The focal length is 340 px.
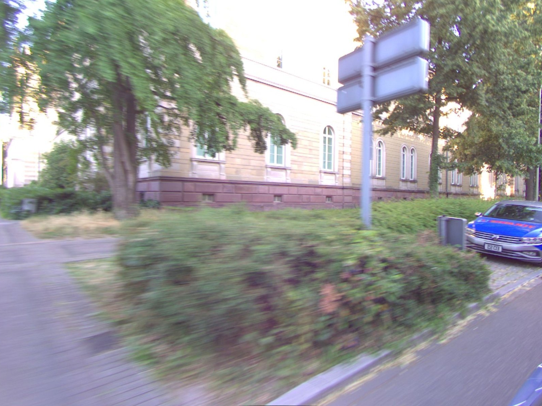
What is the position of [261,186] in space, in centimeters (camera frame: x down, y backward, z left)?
(-97, -2083, 59)

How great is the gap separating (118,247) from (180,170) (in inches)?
543

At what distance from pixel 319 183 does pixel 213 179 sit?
8817 mm

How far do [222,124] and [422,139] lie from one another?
30935mm

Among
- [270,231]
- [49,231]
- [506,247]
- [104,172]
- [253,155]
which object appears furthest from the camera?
[253,155]

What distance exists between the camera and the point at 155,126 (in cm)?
1412

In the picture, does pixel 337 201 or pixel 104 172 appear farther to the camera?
pixel 337 201

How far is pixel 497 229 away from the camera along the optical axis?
26.1 ft

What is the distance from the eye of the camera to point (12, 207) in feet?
47.4

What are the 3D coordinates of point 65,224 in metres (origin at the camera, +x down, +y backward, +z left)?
(0.61, -9.96, 5.97)

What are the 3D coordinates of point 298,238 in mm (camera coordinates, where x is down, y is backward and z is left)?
(425, -4205, -350)

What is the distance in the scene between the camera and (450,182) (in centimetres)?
4060

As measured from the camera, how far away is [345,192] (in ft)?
85.8

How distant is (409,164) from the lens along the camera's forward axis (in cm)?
3401

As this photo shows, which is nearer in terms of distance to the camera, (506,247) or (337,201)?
(506,247)

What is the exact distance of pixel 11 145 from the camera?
144 ft

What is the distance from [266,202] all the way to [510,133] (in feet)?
43.7

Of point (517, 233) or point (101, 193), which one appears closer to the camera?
point (517, 233)

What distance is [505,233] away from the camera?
7787mm

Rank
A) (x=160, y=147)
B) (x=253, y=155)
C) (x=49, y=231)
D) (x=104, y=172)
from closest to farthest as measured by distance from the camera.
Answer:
(x=49, y=231), (x=104, y=172), (x=160, y=147), (x=253, y=155)

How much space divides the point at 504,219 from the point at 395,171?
82.0 feet

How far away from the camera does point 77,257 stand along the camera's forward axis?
6.29 metres

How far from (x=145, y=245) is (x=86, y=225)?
7.35 metres
